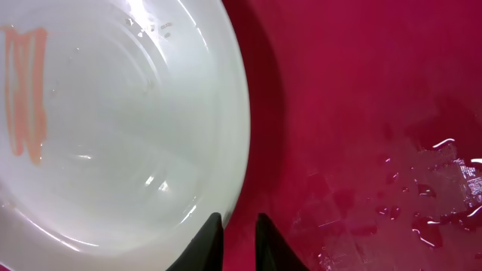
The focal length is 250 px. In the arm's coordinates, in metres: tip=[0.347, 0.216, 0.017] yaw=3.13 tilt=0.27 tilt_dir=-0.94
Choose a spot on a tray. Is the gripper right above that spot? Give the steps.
Tray: pixel (361, 75)
Going straight down, the gripper lands at: (246, 198)
Gap right in the picture ≈ 0.045 m
Gap up in the picture ≈ 0.057 m
Picture right, in the arm's axes = (cos(yaw), sin(yaw)) = (cos(3.13), sin(3.13)) = (-1.000, 0.012)
Picture up, in the arm's axes = (-sin(yaw), cos(yaw)) = (-0.012, -1.000)
Move = gap right × picture right + gap up × picture up = 0.045 × (-1.000, 0.012) + 0.057 × (-0.012, -1.000) = (-0.046, -0.056) m
Goal = tip + move = (0.347, 0.216) + (-0.046, -0.056) = (0.301, 0.160) m
Length of the move = √((-0.046)² + (-0.056)²) = 0.072 m
Lined up (within 0.02 m)? 0.072 ≥ 0.02, so no
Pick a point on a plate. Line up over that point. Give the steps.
Plate: pixel (120, 135)
Going straight down, the gripper lands at: (246, 198)
Gap right in the picture ≈ -0.062 m
Gap up in the picture ≈ 0.027 m
Picture right, in the arm's axes = (cos(yaw), sin(yaw)) = (cos(3.13), sin(3.13)) = (-1.000, 0.012)
Picture up, in the arm's axes = (-sin(yaw), cos(yaw)) = (-0.012, -1.000)
Move = gap right × picture right + gap up × picture up = -0.062 × (-1.000, 0.012) + 0.027 × (-0.012, -1.000) = (0.062, -0.028) m
Goal = tip + move = (0.347, 0.216) + (0.062, -0.028) = (0.409, 0.188) m
Length of the move = √(0.062² + (-0.028)²) = 0.068 m
Lined up already (within 0.02 m)? 0.068 ≥ 0.02, so no
